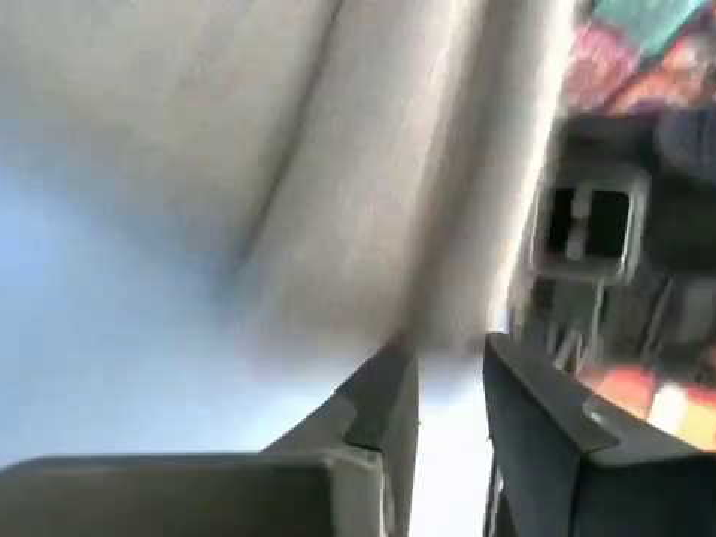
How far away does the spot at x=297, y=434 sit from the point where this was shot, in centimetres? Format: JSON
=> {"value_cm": 6.4}
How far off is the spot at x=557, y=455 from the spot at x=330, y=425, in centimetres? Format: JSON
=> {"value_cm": 3.1}
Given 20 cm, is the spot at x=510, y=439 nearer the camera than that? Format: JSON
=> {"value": true}
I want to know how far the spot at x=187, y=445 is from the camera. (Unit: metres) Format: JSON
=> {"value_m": 0.112}
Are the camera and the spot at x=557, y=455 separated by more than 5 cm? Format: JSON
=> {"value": true}
